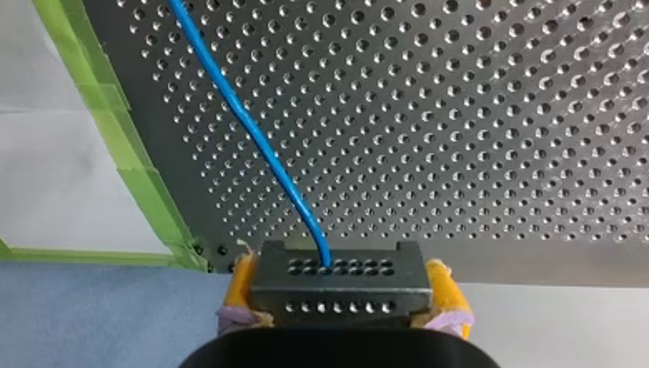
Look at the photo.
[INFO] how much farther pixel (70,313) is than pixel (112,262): 4.7 in
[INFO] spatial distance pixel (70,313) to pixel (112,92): 17.8 in
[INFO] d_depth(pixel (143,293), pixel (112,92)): 11.5 in
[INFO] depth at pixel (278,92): 15.5 in
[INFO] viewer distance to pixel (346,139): 16.0 in
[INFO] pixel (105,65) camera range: 16.2 in
